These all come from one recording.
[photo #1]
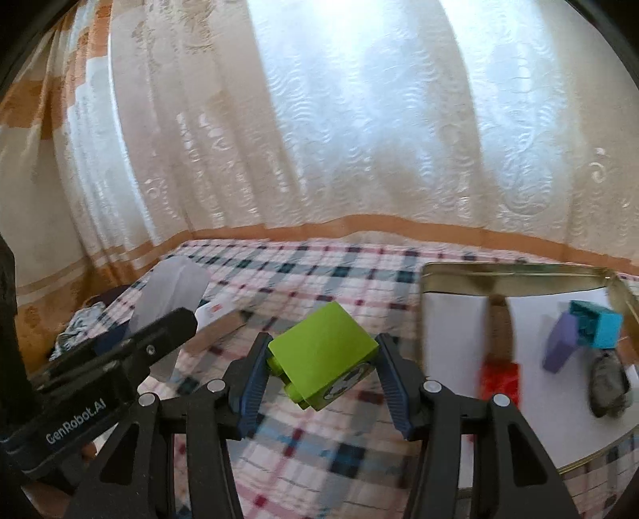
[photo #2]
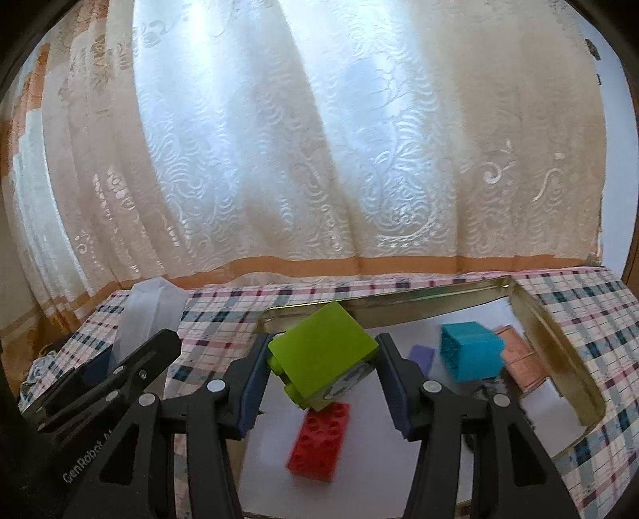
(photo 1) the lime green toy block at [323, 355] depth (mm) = 98
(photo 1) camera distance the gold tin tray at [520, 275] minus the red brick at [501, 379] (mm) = 72
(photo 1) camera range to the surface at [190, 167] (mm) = 411
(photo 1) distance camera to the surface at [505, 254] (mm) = 283
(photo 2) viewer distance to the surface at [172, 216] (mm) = 339
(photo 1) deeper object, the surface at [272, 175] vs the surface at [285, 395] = surface at [272, 175]
